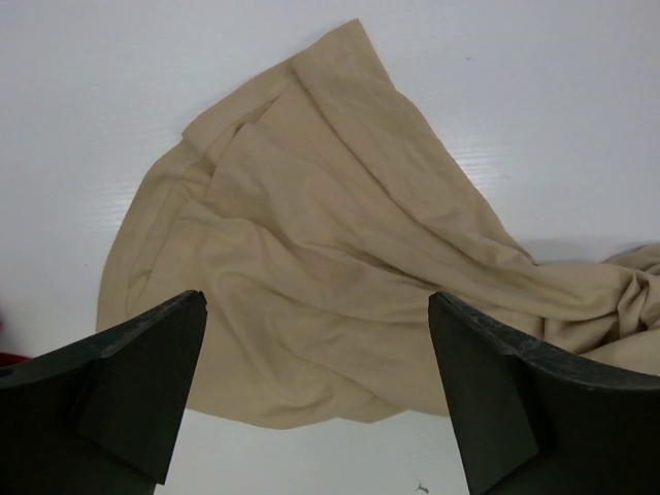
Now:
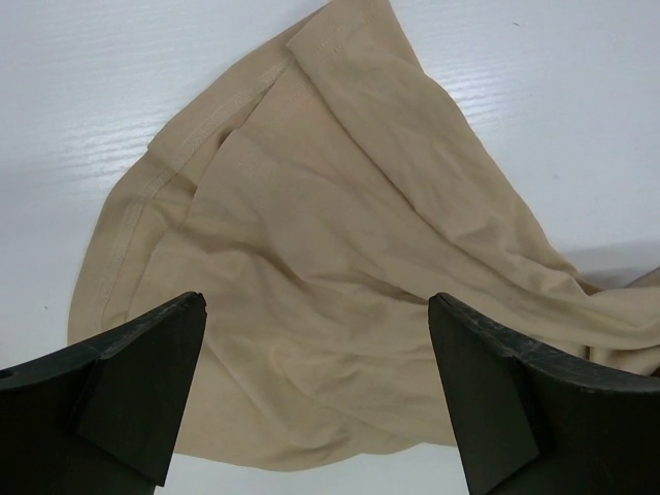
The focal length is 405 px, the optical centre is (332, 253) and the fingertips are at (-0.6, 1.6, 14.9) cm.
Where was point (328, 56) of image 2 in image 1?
[321, 72]
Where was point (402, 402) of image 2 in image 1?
[379, 363]
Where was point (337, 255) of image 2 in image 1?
[325, 227]
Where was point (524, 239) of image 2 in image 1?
[483, 225]
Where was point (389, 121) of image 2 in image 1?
[368, 124]
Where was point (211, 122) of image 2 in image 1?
[231, 117]
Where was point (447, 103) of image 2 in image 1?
[413, 112]
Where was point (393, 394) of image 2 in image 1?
[371, 356]
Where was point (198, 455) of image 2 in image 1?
[197, 408]
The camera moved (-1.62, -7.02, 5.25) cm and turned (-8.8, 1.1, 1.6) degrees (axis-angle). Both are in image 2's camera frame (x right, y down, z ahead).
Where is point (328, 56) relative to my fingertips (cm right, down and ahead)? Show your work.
Match in image 1: (321, 72)
Lens distortion: small
Without the rotation = (321, 72) rotated by (8.8, -1.1, -1.6) degrees = (305, -8)
Shift in y = -8 - 56 = -64 px
Pixels from centre = -8 - 253 = -261 px
Depth = (focal length * move down - pixels from centre * move ahead) / shift = (405 * (-7.02) - (-261) * 5.25) / (-64) = (-2843.1 - (-1370.25)) / (-64) = -1472.85 / (-64) = 23.0 cm
Right of the camera = (x - centre x) * depth / focal length = (328 - 332) * 23.0 / 405 = -0.2 cm
Down from the camera = (y - centre y) * depth / focal length = (56 - 253) * 23.0 / 405 = -11.2 cm
From the fingertips = (right, down, depth) - fingertips = (-0.2, -11.2, 23.0) - (-0.6, 1.6, 14.9) = (0.4, -12.8, 8.1) cm
Between the fingers? no
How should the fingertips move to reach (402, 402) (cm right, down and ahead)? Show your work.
Match in image 1: (379, 363)
Lens distortion: small
Without the rotation = (379, 363) rotated by (8.8, -1.1, -1.6) degrees = (372, 297)
Shift in y = 297 - 402 = -105 px
Pixels from centre = 297 - 253 = 44 px
Depth = (focal length * move down - pixels from centre * move ahead) / shift = (405 * (-7.02) - 44 * 5.25) / (-105) = (-2843.1 - 231) / (-105) = -3074.1 / (-105) = 29.3 cm
Right of the camera = (x - centre x) * depth / focal length = (402 - 332) * 29.3 / 405 = 5.1 cm
Down from the camera = (y - centre y) * depth / focal length = (402 - 253) * 29.3 / 405 = 10.8 cm
From the fingertips = (right, down, depth) - fingertips = (5.1, 10.8, 29.3) - (-0.6, 1.6, 14.9) = (5.7, 9.2, 14.4) cm
Between the fingers? no
